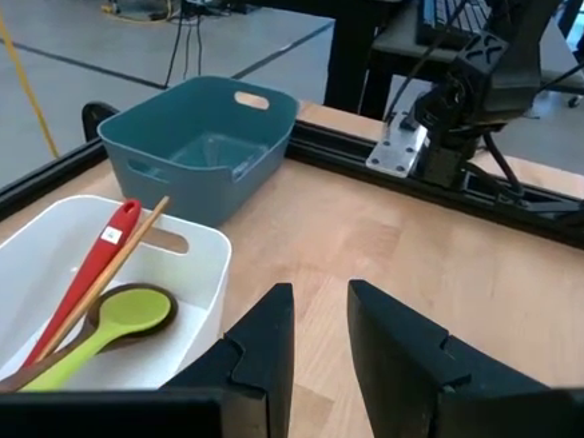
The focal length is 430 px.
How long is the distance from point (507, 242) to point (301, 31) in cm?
391.4

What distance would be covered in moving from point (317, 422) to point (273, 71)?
3.09 metres

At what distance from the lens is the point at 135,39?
354.5cm

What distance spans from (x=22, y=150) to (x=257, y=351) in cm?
245.6

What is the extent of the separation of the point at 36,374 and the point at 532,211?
46.3cm

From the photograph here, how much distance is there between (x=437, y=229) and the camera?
18.16 inches

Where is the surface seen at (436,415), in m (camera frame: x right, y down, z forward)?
(0.020, 0.027, 0.060)

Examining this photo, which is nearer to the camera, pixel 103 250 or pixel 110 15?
pixel 103 250

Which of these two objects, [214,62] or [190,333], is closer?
[190,333]

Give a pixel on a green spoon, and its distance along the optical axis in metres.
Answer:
(112,325), 0.277 metres

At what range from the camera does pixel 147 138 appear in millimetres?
467

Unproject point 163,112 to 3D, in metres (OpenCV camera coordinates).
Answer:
(-0.144, -0.119, 0.481)

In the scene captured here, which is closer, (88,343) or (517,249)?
(88,343)

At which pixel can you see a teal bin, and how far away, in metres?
(201,135), 0.542 metres

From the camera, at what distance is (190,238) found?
0.30 meters

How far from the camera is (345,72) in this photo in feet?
2.81

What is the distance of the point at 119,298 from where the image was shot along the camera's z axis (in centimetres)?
30.8

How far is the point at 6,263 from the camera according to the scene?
266 mm

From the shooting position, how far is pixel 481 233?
0.46 meters

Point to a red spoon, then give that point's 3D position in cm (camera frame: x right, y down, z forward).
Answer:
(92, 277), at (-12.7, 3.7, 27.0)
